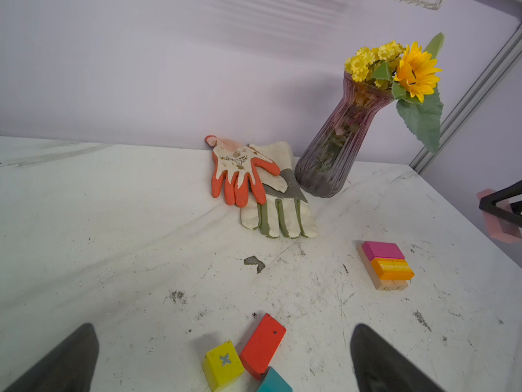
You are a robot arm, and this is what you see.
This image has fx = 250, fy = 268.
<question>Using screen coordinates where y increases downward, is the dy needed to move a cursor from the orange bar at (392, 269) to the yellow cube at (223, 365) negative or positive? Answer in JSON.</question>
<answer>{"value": "positive"}</answer>
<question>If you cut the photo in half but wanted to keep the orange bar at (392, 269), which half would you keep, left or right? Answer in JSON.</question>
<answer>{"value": "right"}</answer>
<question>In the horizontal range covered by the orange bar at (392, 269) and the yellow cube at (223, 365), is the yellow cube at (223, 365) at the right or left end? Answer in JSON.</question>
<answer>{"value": "left"}</answer>
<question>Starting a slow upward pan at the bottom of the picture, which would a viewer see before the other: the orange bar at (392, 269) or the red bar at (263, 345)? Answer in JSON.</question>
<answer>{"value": "the red bar"}</answer>
